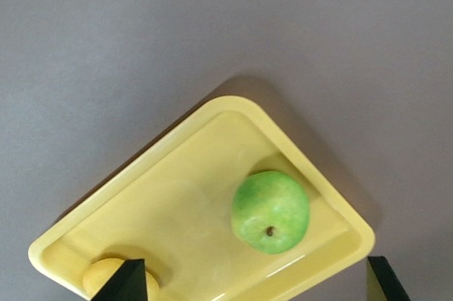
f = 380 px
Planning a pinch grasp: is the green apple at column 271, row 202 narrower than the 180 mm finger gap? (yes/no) yes
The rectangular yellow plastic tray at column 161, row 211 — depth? 43.3 cm
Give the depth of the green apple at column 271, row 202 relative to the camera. 35.4 cm
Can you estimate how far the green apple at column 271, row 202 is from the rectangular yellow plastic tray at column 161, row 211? 15.4 cm
